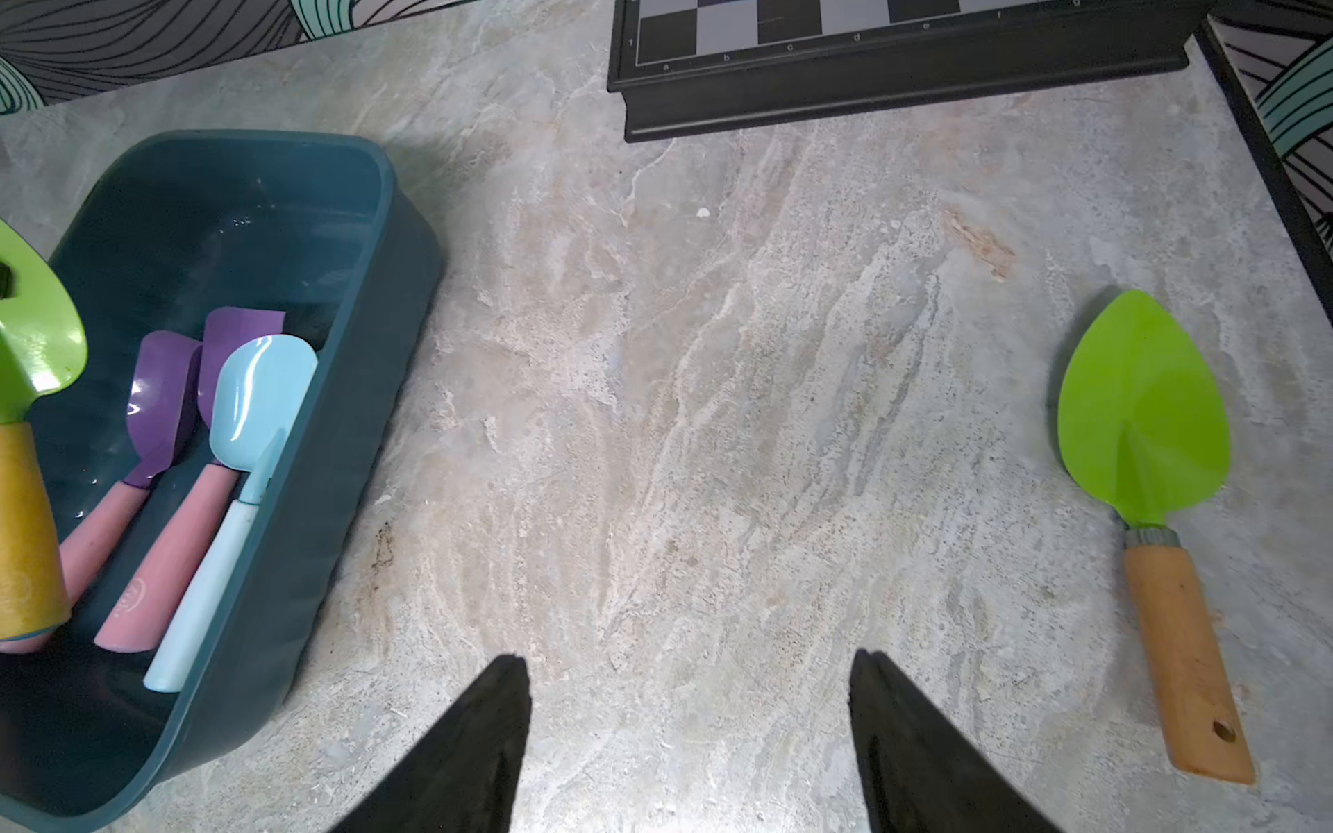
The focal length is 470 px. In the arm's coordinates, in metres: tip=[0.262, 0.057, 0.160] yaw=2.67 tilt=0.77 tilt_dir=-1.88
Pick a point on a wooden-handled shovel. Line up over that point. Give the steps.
Wooden-handled shovel: at (1143, 425)
Going straight down, the gripper lands at: (722, 612)
Error right in the picture ≈ 0.204 m
Error up in the picture ≈ 0.083 m
Picture right, in the arm's axes = (cos(yaw), sin(yaw)) = (cos(2.67), sin(2.67)) = (-0.891, 0.454)
Picture up, in the arm's axes = (-sin(yaw), cos(yaw)) = (-0.454, -0.891)
Move = error right · picture right + error up · picture up = 0.204 · (-0.891, 0.454) + 0.083 · (-0.454, -0.891) = (-0.219, 0.019) m
Target = tip + move = (0.262, 0.057) + (-0.219, 0.019) = (0.043, 0.076) m
Length of the move = √((-0.219)² + 0.019²) = 0.220 m
Lined up already (within 0.02 m)? 0.220 ≥ 0.02, so no
